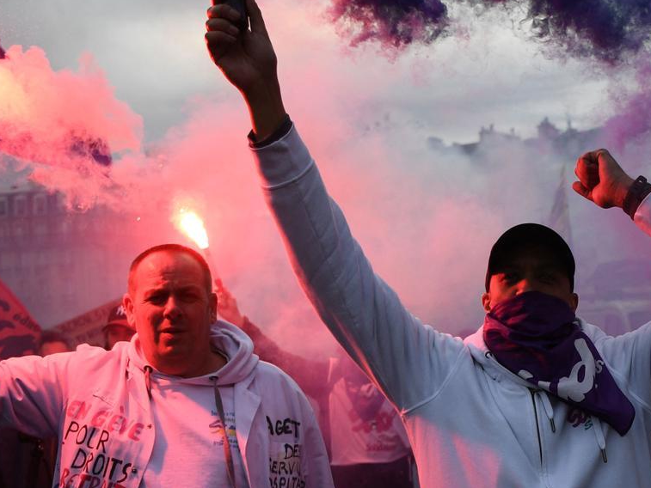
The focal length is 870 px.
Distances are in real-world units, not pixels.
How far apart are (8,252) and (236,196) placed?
444 inches

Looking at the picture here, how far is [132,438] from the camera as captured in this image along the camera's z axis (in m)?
2.92

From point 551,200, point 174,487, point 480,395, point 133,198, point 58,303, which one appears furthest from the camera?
point 58,303

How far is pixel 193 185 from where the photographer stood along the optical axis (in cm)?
849

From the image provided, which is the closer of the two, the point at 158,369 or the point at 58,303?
the point at 158,369

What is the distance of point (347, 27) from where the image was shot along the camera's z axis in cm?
585

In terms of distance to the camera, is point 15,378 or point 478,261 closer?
point 15,378

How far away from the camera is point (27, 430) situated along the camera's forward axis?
123 inches

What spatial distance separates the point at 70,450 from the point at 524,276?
1.63 m

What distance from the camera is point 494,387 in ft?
7.69

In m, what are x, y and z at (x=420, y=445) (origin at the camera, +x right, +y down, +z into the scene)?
(0.25, 0.53, 2.32)

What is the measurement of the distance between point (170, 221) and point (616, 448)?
19.1 ft

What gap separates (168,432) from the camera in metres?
2.96

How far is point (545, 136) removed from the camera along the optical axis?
9.28 meters

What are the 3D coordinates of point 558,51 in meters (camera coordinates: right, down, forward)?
(1.72, -1.42, 6.44)

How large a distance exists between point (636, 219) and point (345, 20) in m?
3.65

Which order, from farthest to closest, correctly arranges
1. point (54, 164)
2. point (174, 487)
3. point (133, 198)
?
1. point (133, 198)
2. point (54, 164)
3. point (174, 487)

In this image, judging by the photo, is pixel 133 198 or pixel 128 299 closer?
pixel 128 299

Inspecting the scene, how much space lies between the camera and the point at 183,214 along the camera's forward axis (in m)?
6.03

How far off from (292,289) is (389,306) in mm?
7261

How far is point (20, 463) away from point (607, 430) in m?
5.27

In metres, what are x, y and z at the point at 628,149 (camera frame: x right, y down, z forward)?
(2.64, -0.82, 7.67)

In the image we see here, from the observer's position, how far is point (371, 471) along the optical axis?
608cm
